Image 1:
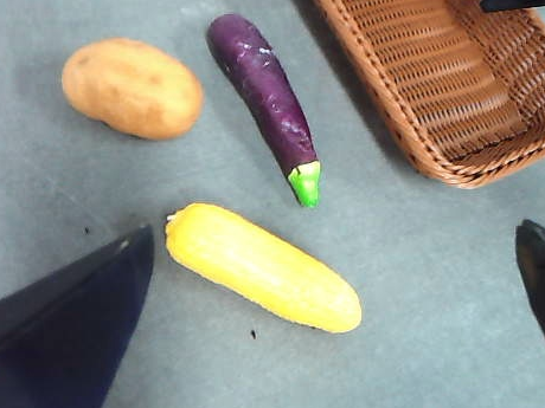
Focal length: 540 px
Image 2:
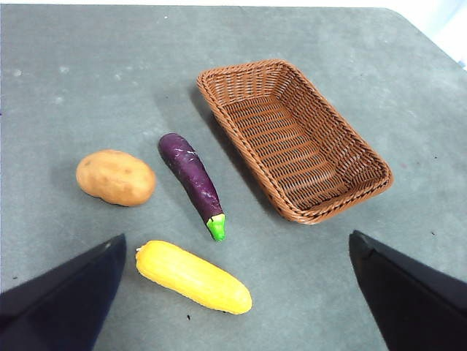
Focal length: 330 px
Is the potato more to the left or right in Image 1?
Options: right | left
left
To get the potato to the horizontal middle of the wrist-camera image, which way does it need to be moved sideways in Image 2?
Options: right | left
right
